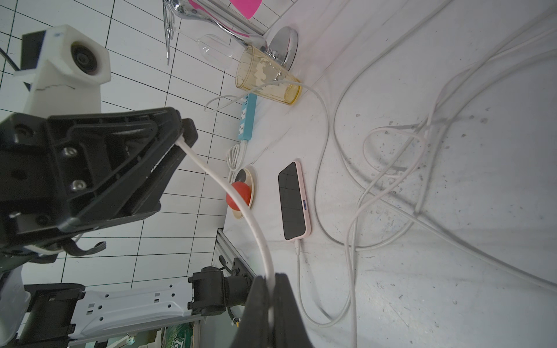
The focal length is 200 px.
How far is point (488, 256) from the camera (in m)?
0.179
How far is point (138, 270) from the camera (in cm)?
66.1
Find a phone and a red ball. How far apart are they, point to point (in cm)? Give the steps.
Phone: pixel (296, 226), depth ≈ 38.5 cm
Red ball: pixel (244, 186), depth ≈ 58.0 cm
Difference across the image ≈ 14.3 cm
Depth difference = 58.0 - 38.5 = 19.5 cm
Distance = √(difference across the image² + depth difference²) = √(14.3² + 19.5²) = 24.2 cm
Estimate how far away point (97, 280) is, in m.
0.604
